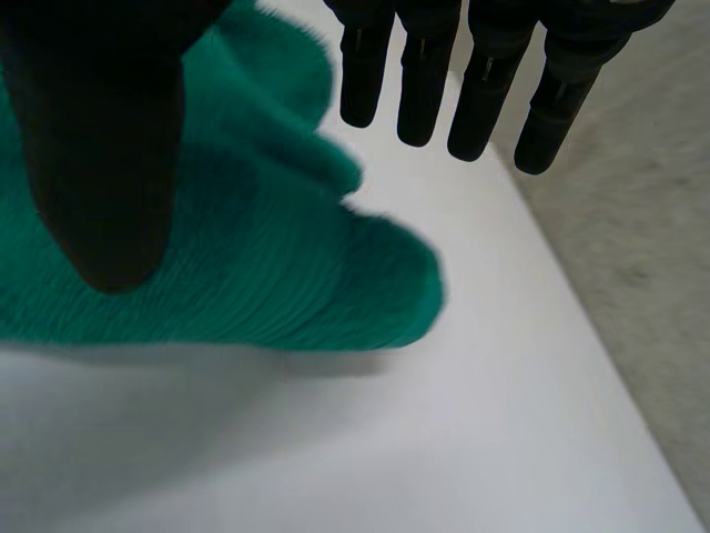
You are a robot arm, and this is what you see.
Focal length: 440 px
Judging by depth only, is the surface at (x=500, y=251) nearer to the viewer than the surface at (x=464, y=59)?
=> Yes
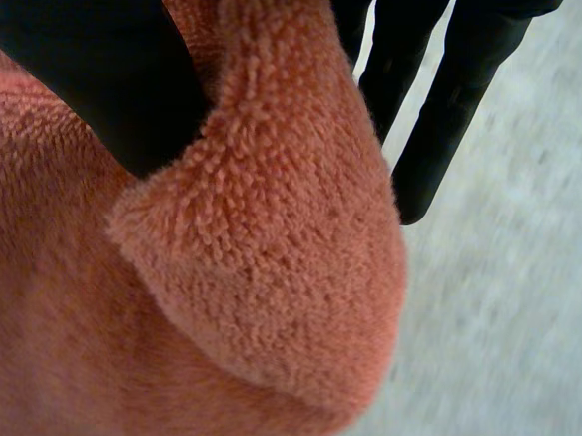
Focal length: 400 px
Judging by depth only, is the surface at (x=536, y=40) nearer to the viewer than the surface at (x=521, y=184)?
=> No
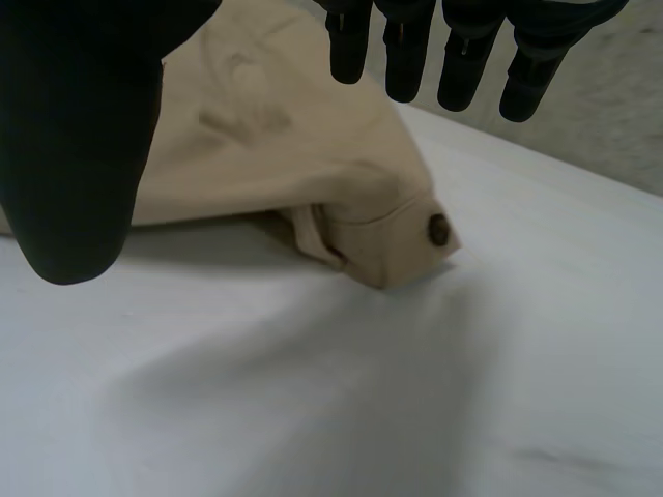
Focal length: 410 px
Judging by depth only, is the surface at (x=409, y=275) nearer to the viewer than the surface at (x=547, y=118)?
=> Yes
